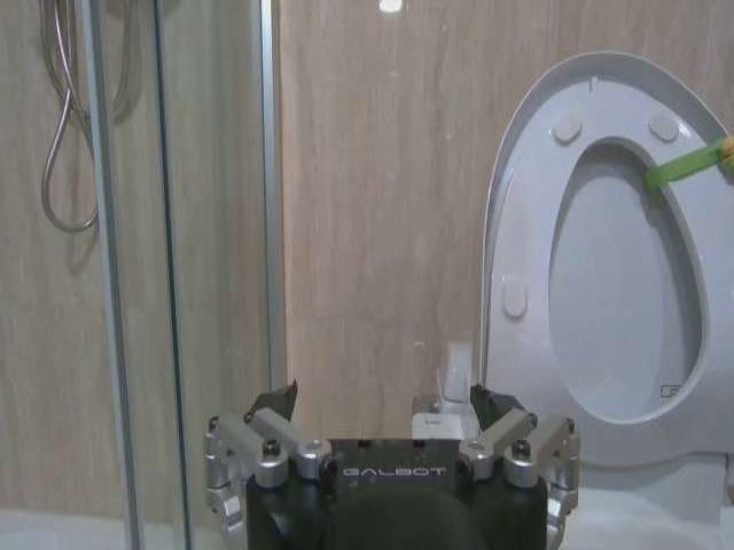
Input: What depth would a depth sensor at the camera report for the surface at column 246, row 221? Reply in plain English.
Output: It's about 807 mm away.
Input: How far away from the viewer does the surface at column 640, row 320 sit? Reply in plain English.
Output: Roughly 575 mm from the viewpoint.
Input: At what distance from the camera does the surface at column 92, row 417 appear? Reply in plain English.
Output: It's roughly 997 mm from the lens.
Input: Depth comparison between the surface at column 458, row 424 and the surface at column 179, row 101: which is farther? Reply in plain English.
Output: The surface at column 458, row 424 sits farther back.
